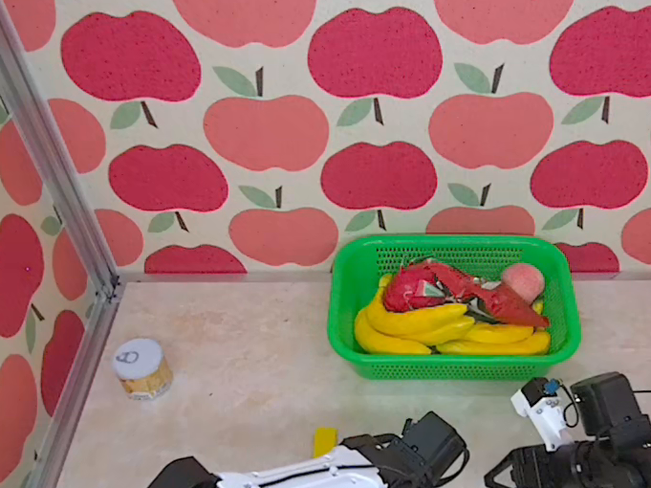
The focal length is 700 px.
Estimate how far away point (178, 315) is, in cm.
118.9
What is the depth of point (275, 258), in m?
1.250
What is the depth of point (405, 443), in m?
0.749
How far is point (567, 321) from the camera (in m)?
1.053
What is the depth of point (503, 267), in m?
1.185
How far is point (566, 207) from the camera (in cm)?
117.7
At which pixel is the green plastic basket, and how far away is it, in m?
(358, 262), 1.153 m
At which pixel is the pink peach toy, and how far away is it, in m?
(529, 279), 1.135 m
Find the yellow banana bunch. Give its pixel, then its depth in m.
(453, 330), 1.049 m
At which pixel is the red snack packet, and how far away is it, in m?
(415, 286), 1.104 m
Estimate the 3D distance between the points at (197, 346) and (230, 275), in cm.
19.6
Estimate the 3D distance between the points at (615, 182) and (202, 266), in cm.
72.6
